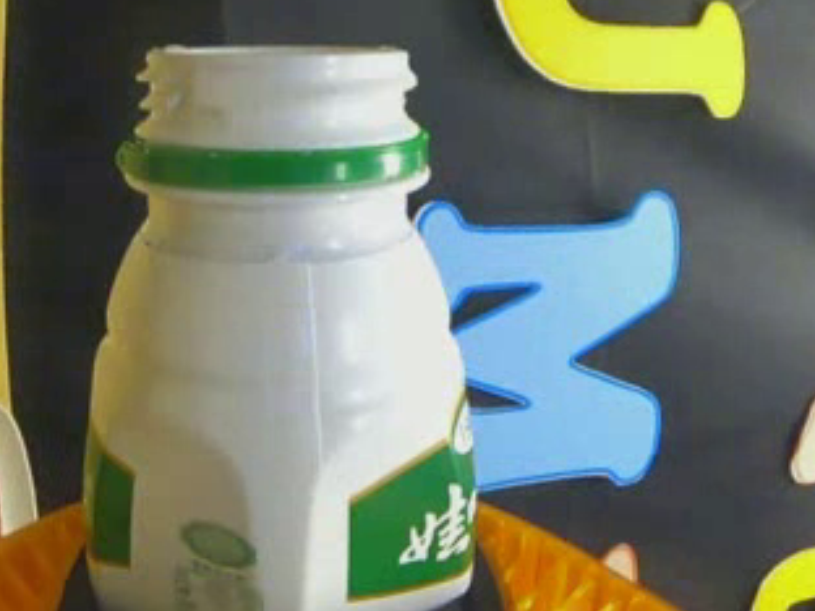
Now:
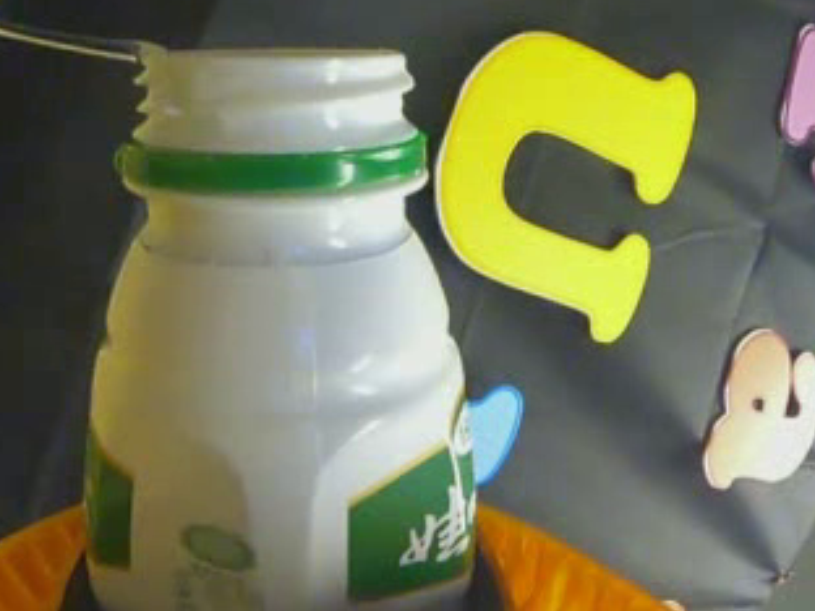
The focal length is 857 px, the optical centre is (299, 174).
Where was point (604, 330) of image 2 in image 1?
[722, 106]
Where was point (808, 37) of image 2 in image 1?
out of view
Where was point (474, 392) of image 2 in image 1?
[634, 213]
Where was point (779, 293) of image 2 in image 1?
out of view
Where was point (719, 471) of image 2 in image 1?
out of view
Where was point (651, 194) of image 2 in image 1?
out of view
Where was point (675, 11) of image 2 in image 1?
out of view
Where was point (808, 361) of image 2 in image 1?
out of view
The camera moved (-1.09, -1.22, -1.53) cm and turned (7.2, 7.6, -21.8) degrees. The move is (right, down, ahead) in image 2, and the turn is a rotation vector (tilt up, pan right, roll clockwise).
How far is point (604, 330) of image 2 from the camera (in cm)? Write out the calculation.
Match in image 1: (722, 106)
Lens distortion: too large to triangulate
Estimated depth: about 94.7 cm
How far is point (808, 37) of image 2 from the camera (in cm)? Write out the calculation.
Match in image 1: out of view, so can't triangulate
Estimated depth: about 114.2 cm
